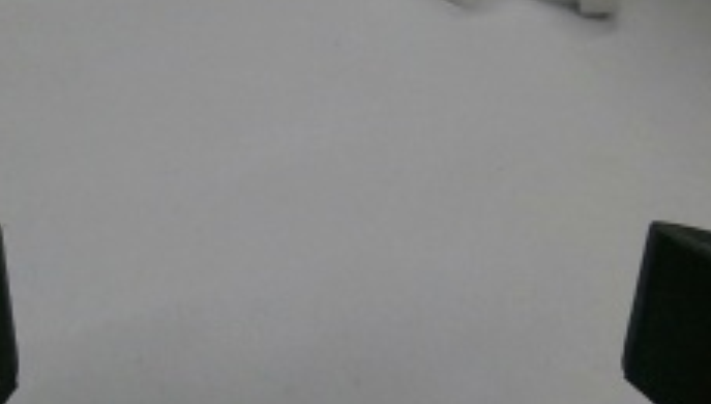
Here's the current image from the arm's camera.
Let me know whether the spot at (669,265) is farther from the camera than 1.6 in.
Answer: Yes
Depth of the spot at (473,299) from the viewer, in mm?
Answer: ~197 mm
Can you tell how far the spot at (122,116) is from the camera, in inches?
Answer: ~8.5 in
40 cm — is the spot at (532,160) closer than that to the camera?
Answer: Yes
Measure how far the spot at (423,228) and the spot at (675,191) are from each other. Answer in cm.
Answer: ~9.6 cm
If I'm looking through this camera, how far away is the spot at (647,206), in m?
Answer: ~0.238 m
